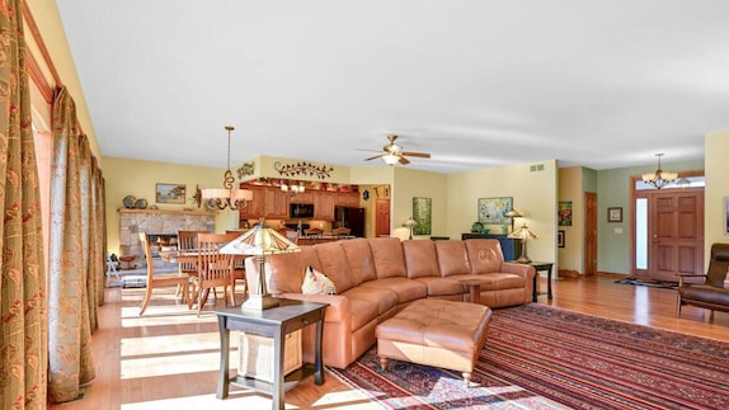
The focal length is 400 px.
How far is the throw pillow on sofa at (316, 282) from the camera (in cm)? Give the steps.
Edges: (301, 288), (335, 288)
True size ≈ 31.0 cm
Size in pixels = 335 − 301 = 34 px
Distance from the camera = focal length × true size / size in pixels = 400 × 31.0 / 34 = 364.7 cm
